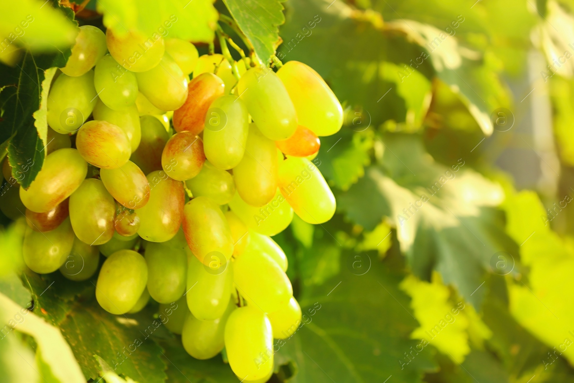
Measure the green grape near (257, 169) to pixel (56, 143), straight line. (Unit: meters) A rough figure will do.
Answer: 0.07 meters
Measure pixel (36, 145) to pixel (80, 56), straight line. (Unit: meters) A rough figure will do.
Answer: 0.03 meters
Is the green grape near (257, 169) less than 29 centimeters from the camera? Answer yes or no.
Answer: Yes
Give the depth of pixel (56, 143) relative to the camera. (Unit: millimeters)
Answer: 212 millimeters
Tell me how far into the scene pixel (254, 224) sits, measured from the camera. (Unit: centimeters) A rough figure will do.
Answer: 24 centimeters
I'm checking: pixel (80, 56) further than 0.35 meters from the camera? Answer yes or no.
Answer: No
